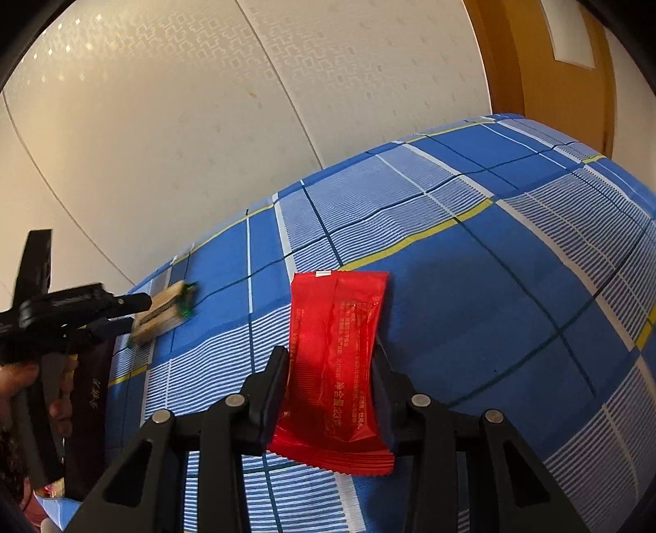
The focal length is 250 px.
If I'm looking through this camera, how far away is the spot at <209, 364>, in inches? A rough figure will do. 7 inches
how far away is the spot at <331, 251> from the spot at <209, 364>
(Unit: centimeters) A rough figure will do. 13 centimeters
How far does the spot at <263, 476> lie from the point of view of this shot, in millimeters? 104 millimeters
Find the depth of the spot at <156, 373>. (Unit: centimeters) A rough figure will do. 19 centimeters
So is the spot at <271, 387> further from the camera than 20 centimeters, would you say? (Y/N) N
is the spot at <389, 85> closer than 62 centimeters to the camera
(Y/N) Y
